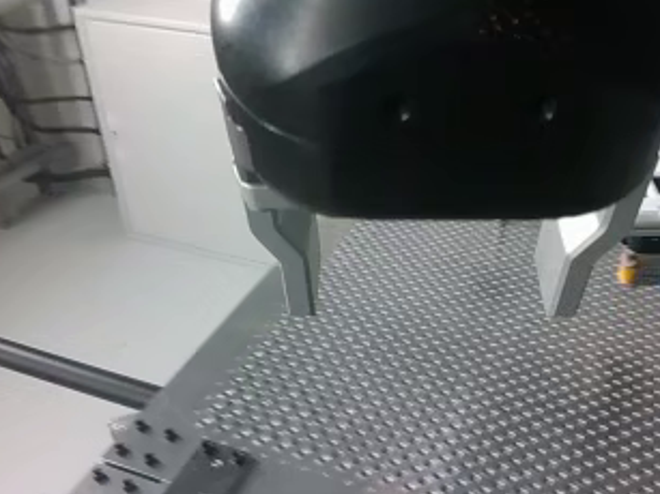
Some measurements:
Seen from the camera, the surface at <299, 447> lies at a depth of 58.9 cm.
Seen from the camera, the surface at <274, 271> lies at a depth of 82.6 cm.
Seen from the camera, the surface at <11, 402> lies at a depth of 179.2 cm.
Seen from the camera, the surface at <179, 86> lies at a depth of 202.3 cm.
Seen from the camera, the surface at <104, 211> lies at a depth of 261.8 cm.
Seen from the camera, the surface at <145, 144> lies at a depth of 219.9 cm.
